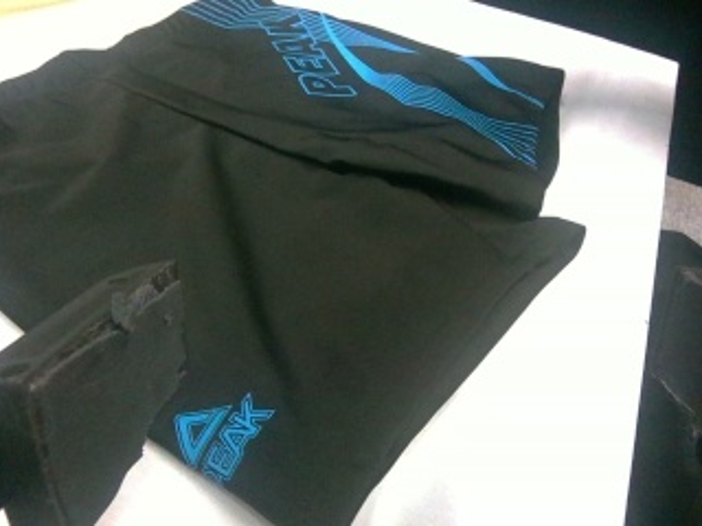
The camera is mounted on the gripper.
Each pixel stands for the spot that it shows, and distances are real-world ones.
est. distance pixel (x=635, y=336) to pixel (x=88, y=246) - 26cm
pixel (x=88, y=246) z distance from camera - 22cm
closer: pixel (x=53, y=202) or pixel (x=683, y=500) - pixel (x=683, y=500)
